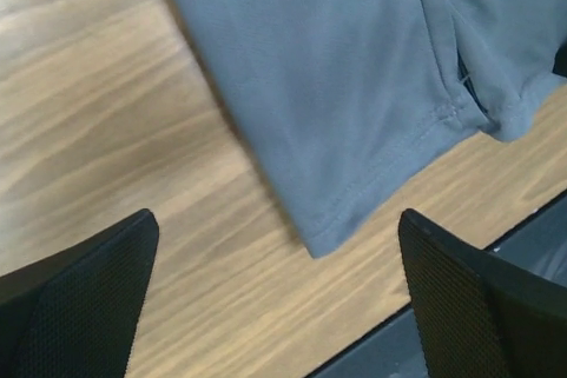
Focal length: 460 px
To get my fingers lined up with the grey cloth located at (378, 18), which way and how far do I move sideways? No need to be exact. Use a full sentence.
Compared with the fingertips, the grey cloth located at (378, 18) sits off to the side by 4 centimeters right.
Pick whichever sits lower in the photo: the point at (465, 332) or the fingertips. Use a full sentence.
The point at (465, 332) is lower in the photo.
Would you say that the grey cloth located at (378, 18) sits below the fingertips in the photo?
No.
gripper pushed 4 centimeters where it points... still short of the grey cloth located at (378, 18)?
Yes
